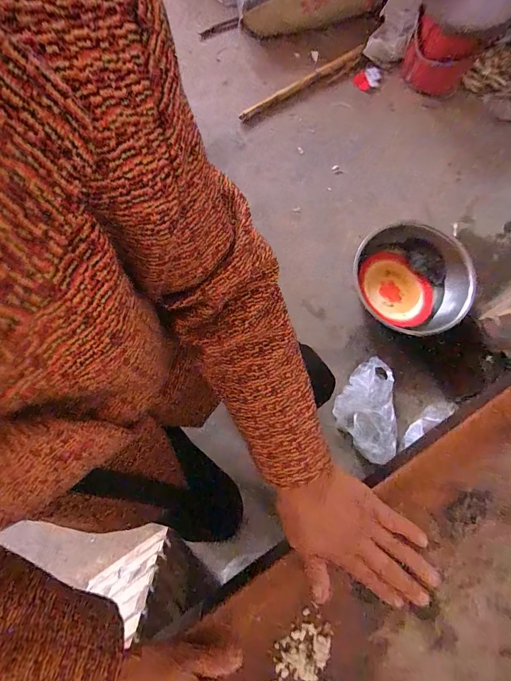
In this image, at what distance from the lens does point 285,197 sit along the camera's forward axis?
1059 mm

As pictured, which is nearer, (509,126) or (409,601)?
(409,601)

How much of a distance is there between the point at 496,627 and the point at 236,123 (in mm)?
1222

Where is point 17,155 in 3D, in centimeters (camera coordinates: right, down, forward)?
(-8.3, -6.4, 10.7)

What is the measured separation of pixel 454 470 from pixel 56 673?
40.0 centimetres

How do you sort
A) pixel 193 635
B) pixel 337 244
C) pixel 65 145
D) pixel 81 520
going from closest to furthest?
1. pixel 65 145
2. pixel 193 635
3. pixel 81 520
4. pixel 337 244

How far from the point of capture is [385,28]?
1086mm

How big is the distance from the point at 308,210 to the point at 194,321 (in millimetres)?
880

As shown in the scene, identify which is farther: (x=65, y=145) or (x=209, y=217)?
(x=209, y=217)

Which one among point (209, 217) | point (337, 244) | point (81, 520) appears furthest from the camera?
point (337, 244)

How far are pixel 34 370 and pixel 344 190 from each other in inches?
43.73

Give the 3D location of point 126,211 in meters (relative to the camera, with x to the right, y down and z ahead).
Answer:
(-0.066, -0.066, 0.163)

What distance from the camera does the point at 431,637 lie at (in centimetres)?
37.2

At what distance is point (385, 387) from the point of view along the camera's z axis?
0.97 meters

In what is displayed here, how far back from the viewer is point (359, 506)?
0.37 metres

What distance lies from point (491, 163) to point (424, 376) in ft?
2.42

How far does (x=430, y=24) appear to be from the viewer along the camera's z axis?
3.228 ft

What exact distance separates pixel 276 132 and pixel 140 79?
1.08 metres

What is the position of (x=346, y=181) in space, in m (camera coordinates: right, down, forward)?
(0.275, -0.513, 1.081)

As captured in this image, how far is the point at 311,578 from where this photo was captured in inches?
14.02

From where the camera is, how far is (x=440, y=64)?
1060mm

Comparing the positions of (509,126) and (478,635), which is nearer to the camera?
(478,635)

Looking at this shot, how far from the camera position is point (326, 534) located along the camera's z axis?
35.3cm
